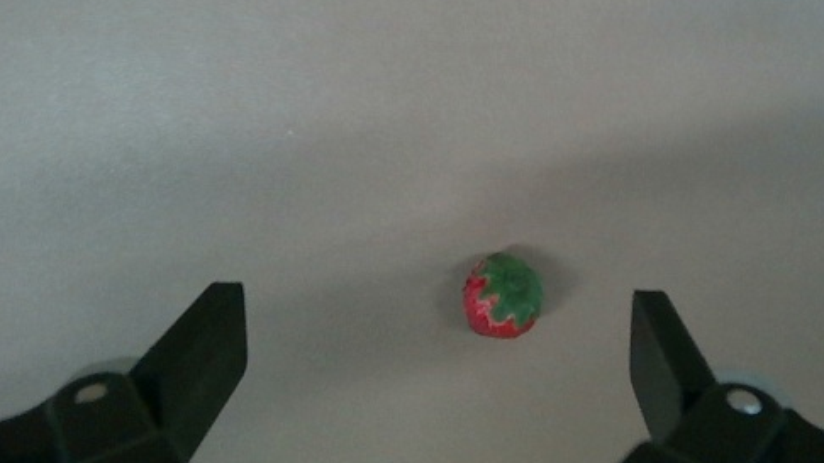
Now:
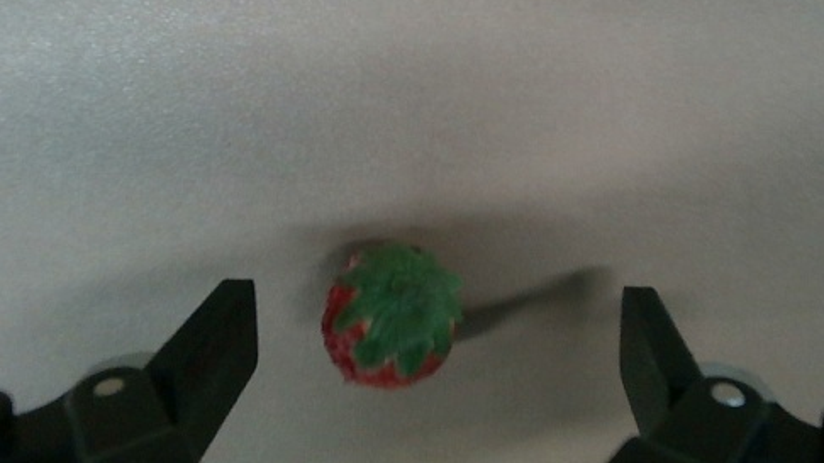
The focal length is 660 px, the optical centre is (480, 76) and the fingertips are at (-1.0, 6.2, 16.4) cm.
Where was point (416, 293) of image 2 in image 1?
[522, 281]
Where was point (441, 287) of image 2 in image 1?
[535, 280]
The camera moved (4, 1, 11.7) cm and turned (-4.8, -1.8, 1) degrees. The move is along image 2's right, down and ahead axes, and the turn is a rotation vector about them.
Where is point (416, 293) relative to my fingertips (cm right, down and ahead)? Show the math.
Same point in image 1: (522, 281)
Lens distortion: small
With the camera's turn undone = (522, 281) rotated by (4.8, 1.8, -1) degrees = (545, 221)
Parallax in x = 545 - 416 = 129 px
Pixels from centre = 545 - 480 = 65 px
Depth = (focal length · move right - pixels from centre · move ahead) / parallax = (660 · 4 - 65 · 11.7) / 129 = (2640 - 760.5) / 129 = 1879.5 / 129 = 14.6 cm
Right of the camera = (x - centre x) · depth / focal length = (416 - 480) · 14.6 / 660 = -1.4 cm
Down from the camera = (y - centre y) · depth / focal length = (293 - 76) · 14.6 / 660 = 4.8 cm
From the fingertips = (right, down, depth) - fingertips = (-1.4, 4.8, 14.6) - (-1.0, 6.2, 16.4) = (-0.4, -1.4, -1.8) cm
Would closing now pinch that exact spot? maybe
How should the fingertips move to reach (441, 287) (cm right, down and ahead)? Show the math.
Same point in image 1: (535, 280)
Lens distortion: small
With the camera's turn undone = (535, 280) rotated by (4.8, 1.8, -1) degrees = (558, 220)
Parallax in x = 558 - 441 = 117 px
Pixels from centre = 558 - 480 = 78 px
Depth = (focal length · move right - pixels from centre · move ahead) / parallax = (660 · 4 - 78 · 11.7) / 117 = (2640 - 912.6) / 117 = 1727.4 / 117 = 14.8 cm
Right of the camera = (x - centre x) · depth / focal length = (441 - 480) · 14.8 / 660 = -0.9 cm
Down from the camera = (y - centre y) · depth / focal length = (287 - 76) · 14.8 / 660 = 4.7 cm
From the fingertips = (right, down, depth) - fingertips = (-0.9, 4.7, 14.8) - (-1.0, 6.2, 16.4) = (0.1, -1.5, -1.6) cm
Would closing now pinch that exact spot? maybe
